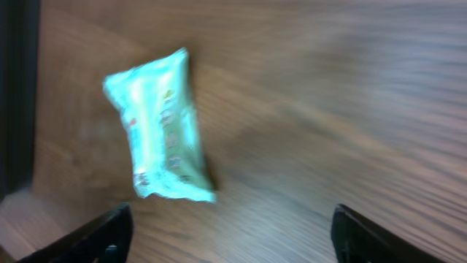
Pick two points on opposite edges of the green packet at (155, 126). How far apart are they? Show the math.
Actual size ≈ 11.4 cm
Edge pixels: (144, 65), (169, 197)
Size in pixels = √((169 − 144)² + (197 − 65)²) = 134 px
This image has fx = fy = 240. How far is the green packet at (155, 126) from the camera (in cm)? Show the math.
Distance from the camera = focal length × actual size / size in pixels = 240 × 11.4 / 134 = 20.4 cm
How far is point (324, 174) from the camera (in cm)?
17.4
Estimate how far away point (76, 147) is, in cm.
29.3
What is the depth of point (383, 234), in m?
0.07
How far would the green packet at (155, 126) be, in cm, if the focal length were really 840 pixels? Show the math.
Distance from the camera = focal length × actual size / size in pixels = 840 × 11.4 / 134 = 71.5 cm
